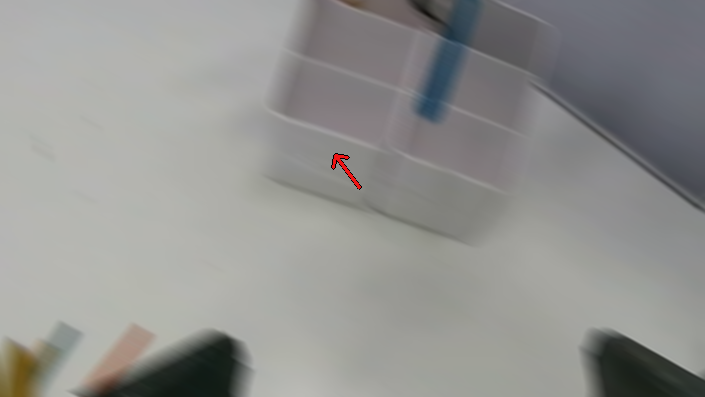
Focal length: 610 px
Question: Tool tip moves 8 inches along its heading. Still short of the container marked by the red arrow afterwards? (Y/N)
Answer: Y

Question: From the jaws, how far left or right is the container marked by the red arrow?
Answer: left: 2.8 inches

